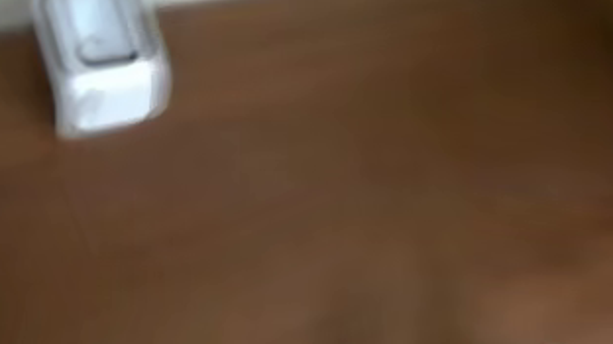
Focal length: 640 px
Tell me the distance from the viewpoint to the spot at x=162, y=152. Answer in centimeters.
58.7cm
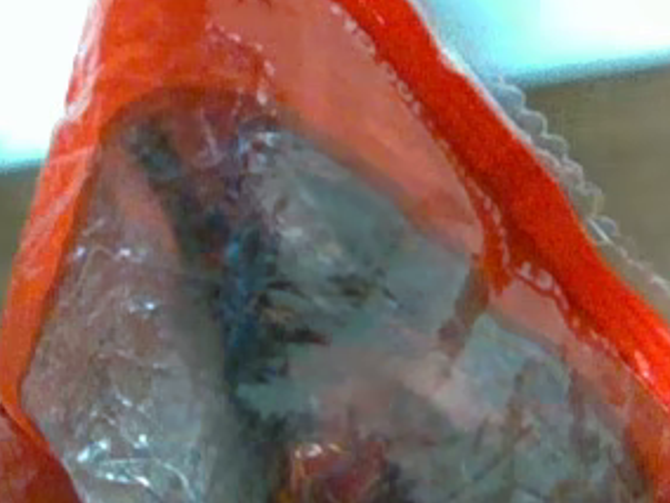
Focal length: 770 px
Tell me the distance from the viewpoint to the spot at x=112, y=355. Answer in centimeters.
7.6cm
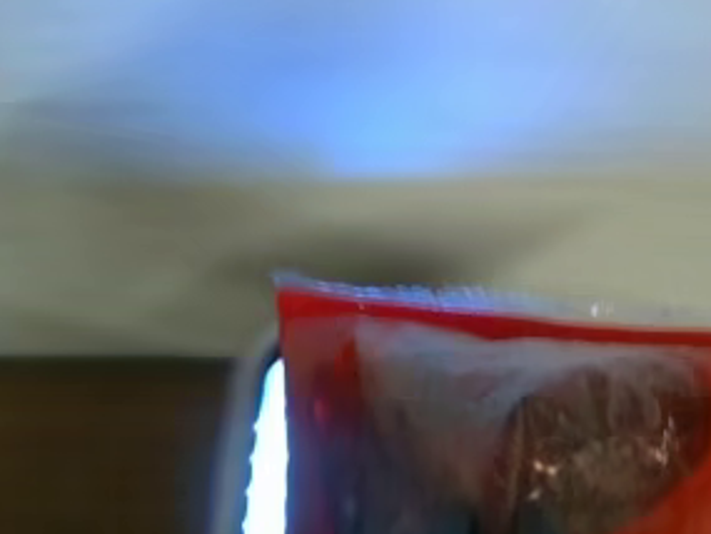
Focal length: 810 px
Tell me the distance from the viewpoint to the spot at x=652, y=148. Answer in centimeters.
23.1cm
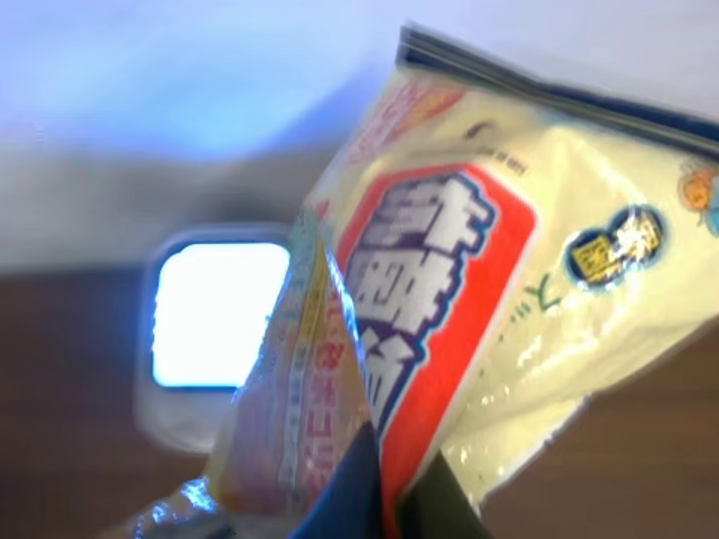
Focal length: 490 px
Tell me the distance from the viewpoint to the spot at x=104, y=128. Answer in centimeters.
28.8cm
